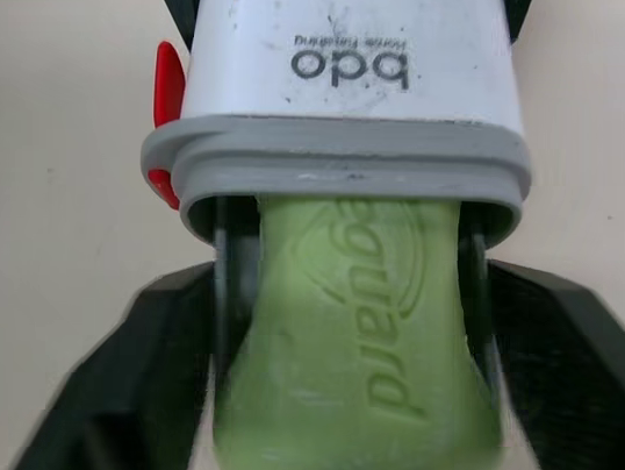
How far is point (205,339) away from point (400,192) in centimeters? Round it. Leave out the unit.
5
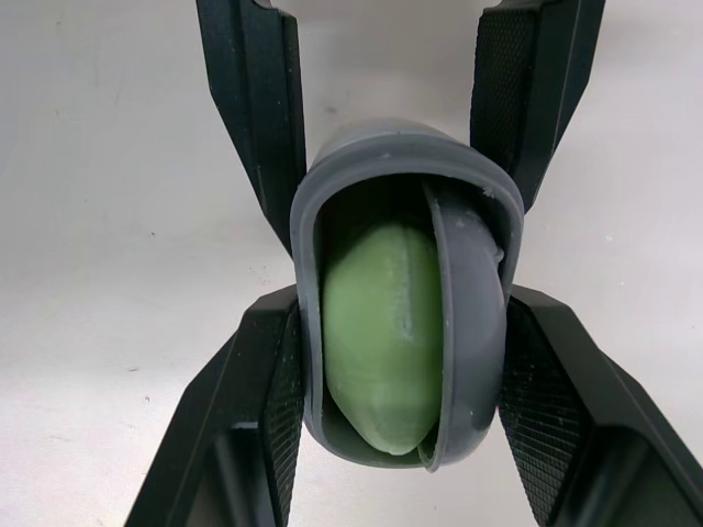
How far is point (569,492) away from point (454,160) in centimeters? Round it. Leave out the unit.
5
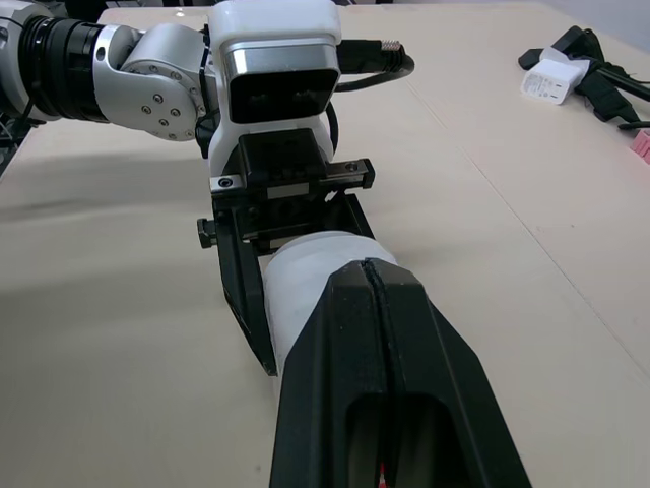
How far is point (251,262) away from point (49,157) in centimeters? Round it. Leave out the unit.
30
